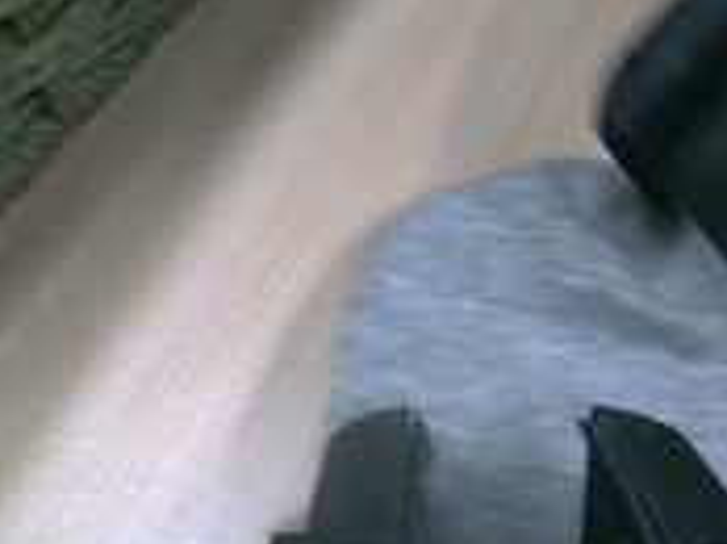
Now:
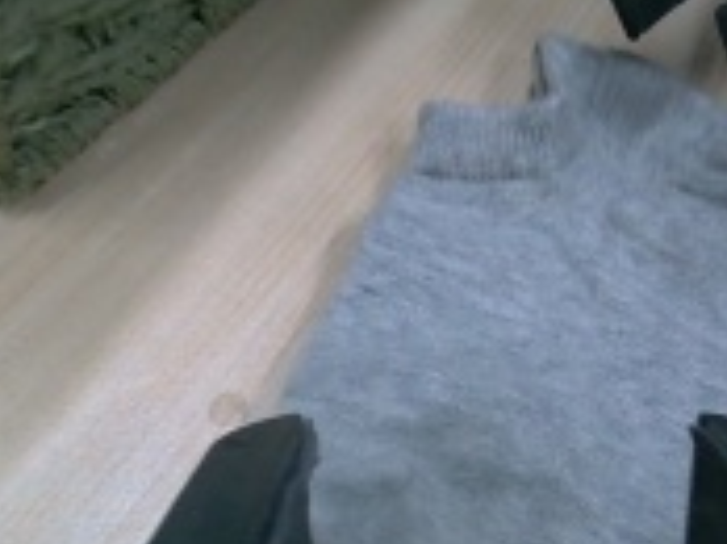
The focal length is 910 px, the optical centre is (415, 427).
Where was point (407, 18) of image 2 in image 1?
[321, 67]
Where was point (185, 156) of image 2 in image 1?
[43, 296]
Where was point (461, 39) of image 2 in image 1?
[389, 86]
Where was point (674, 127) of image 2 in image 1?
hidden
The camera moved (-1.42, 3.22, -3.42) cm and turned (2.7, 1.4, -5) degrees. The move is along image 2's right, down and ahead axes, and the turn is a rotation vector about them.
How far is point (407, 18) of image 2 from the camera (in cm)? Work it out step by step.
Match in image 1: (321, 67)
Lens distortion: small
With the camera's turn undone = (321, 67) rotated by (-2.7, -1.4, 5) degrees = (330, 107)
Disparity in y = 107 - 18 = 89 px
Pixels from centre = 107 - 427 = -320 px
Depth = (focal length * move down - pixels from centre * move ahead) / disparity = (910 * 3.22 - (-320) * (-3.42)) / 89 = (2930.2 - 1094.4) / 89 = 1835.8 / 89 = 20.6 cm
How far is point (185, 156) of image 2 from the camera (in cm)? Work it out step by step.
Match in image 1: (43, 296)
Lens distortion: small
With the camera's turn undone = (43, 296) rotated by (-2.7, -1.4, 5) degrees = (30, 305)
Disparity in x = 30 - 185 = -155 px
Pixels from centre = 30 - 415 = -385 px
Depth = (focal length * move right - pixels from centre * move ahead) / disparity = (910 * (-1.42) - (-385) * (-3.42)) / (-155) = (-1292.2 - 1316.7) / (-155) = -2608.9 / (-155) = 16.8 cm
